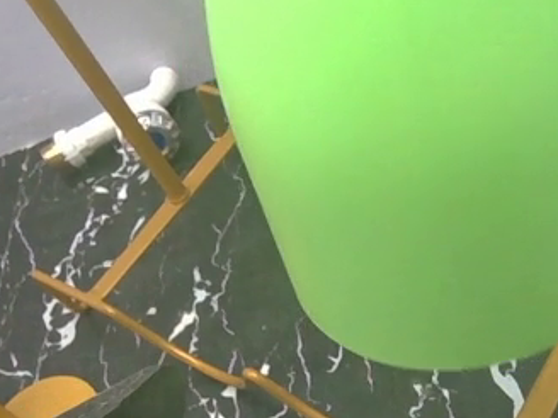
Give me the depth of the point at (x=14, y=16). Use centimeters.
53.3 centimeters

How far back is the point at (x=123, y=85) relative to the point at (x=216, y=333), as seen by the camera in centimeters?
16.5 centimeters

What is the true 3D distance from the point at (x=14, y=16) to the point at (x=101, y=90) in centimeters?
20.2 centimeters

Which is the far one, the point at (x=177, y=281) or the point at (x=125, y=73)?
the point at (x=125, y=73)

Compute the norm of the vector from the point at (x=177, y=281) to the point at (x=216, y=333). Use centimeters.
5.2 centimeters

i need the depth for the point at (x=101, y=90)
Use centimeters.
36.7 centimeters

